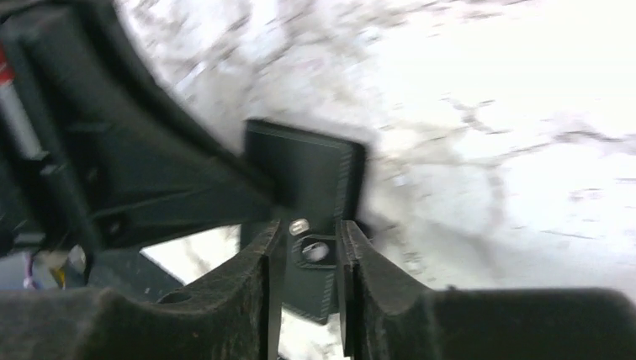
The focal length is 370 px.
point [423, 17] vs point [251, 261] depth delta: 6.6 centimetres.
point [530, 77] depth from viewpoint: 14.5 centimetres.
point [482, 7] depth from viewpoint: 14.9 centimetres.
closer: point [347, 29] or point [546, 22]: Point [546, 22].
